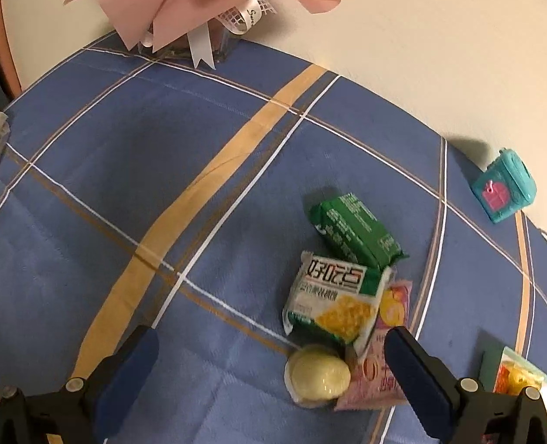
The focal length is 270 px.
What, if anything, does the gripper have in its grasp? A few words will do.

Nothing in its grasp

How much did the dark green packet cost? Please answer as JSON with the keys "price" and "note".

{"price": null, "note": "The photo doesn't show what the packet cost, so I can't tell."}

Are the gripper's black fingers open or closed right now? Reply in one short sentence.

The gripper is open.

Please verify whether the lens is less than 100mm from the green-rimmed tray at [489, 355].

No

